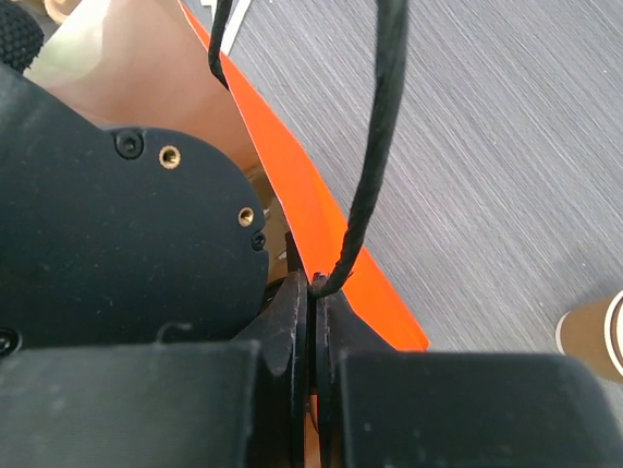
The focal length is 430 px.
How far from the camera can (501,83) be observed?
1.546 ft

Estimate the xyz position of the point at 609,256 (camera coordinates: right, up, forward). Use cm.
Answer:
(30.5, -2.3, 42.4)

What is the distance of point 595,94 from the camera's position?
47.1cm

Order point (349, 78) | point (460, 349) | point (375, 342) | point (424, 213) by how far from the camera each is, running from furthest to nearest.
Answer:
point (349, 78)
point (424, 213)
point (460, 349)
point (375, 342)

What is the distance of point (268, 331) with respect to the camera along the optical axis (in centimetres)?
9.3

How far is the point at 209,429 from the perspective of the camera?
3.1cm

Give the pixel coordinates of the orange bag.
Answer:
(300, 186)

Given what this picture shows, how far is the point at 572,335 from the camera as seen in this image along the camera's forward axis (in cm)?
37.1

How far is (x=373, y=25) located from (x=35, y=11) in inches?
14.77

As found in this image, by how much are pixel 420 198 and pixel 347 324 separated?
35.9cm

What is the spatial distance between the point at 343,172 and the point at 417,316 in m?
0.161

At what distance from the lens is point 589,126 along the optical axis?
461mm

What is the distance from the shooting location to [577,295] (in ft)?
1.359

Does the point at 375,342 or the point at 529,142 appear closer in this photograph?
the point at 375,342

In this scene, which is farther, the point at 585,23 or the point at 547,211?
the point at 585,23

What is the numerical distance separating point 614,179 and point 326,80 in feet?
1.081

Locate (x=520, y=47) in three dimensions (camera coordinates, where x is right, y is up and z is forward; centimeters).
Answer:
(24.2, 21.6, 48.3)

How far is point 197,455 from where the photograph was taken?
30 mm
